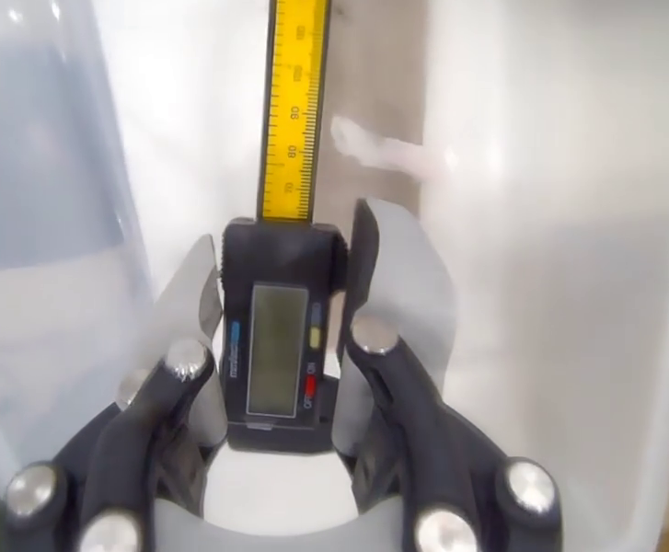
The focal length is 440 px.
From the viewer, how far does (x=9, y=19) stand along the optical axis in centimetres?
15.7

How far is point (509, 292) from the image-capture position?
8.18 inches

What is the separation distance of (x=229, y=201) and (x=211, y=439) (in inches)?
4.69

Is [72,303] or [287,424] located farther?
[72,303]

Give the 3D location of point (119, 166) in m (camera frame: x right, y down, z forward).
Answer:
(-0.094, -0.047, 0.180)

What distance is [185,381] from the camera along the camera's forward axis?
0.081m

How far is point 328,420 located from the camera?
0.121 meters

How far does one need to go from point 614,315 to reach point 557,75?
10.8 cm

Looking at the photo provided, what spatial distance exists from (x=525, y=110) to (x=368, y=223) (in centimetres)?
10.8

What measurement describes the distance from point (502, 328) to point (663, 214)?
0.274ft

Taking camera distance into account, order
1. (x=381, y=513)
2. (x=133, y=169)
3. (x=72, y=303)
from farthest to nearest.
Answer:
(x=72, y=303) > (x=133, y=169) > (x=381, y=513)

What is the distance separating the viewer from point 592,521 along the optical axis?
6.56 inches

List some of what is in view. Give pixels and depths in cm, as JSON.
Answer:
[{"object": "caliper", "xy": [296, 10], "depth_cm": 10.6}]

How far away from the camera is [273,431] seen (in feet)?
0.395

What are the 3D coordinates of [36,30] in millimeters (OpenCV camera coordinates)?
(-121, -99, 158)

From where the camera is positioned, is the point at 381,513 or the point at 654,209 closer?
the point at 381,513

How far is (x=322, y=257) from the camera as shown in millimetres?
112

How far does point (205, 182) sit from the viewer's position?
0.184m
